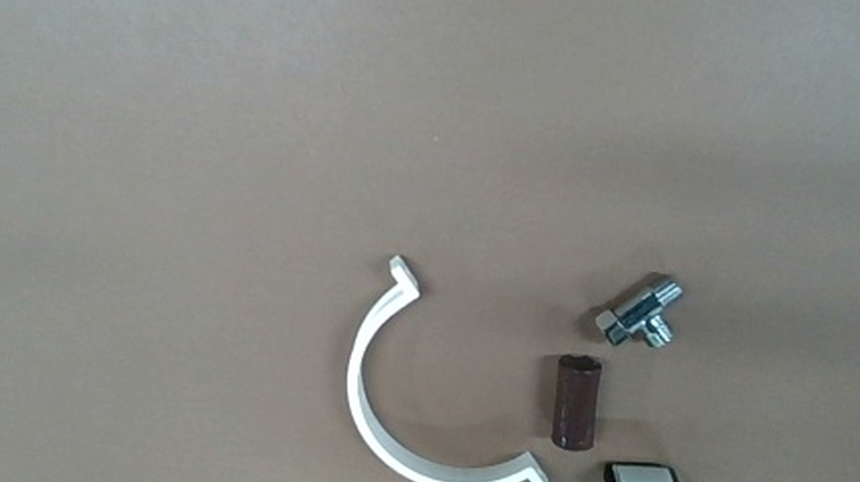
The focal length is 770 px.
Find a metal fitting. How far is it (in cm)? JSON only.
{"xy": [632, 318], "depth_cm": 51.5}
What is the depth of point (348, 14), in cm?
48.8
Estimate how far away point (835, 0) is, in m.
0.471
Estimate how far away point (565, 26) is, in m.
0.483
